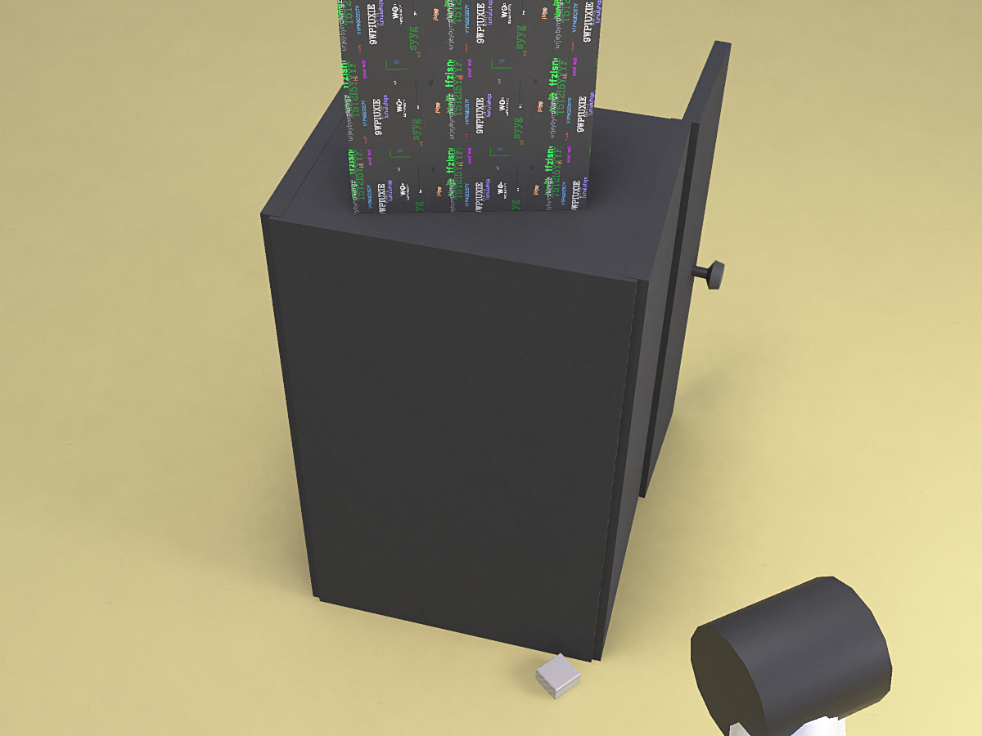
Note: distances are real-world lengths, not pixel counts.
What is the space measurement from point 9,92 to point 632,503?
1.14 metres

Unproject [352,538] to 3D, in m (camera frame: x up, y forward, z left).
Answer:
(-0.147, 1.113, 0.120)

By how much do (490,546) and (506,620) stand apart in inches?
3.93

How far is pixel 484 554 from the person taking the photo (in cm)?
108.1

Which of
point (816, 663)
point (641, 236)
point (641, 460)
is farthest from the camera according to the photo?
point (641, 460)

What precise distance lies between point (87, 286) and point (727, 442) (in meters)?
0.76

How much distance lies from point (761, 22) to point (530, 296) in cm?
126.2

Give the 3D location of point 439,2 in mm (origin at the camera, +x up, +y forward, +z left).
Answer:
(222, 782, 31)

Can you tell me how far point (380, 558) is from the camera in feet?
3.68

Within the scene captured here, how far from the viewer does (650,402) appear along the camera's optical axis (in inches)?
45.65

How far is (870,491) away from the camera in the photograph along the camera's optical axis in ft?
4.25

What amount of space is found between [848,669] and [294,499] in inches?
28.15

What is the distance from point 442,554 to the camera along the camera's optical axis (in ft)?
3.60

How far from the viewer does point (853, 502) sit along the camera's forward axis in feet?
4.22

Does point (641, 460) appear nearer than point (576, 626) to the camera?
No

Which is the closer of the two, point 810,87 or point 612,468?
point 612,468

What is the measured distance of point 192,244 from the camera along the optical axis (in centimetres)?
156.8

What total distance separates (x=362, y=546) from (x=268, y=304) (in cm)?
46.1

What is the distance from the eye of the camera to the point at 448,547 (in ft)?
3.56

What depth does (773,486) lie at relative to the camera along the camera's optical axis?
1299mm

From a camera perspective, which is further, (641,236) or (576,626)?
(576,626)

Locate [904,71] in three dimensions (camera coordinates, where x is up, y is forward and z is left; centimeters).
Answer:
(43.1, 187.7, -60.1)

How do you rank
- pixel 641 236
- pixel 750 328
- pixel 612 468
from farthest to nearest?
pixel 750 328 → pixel 612 468 → pixel 641 236
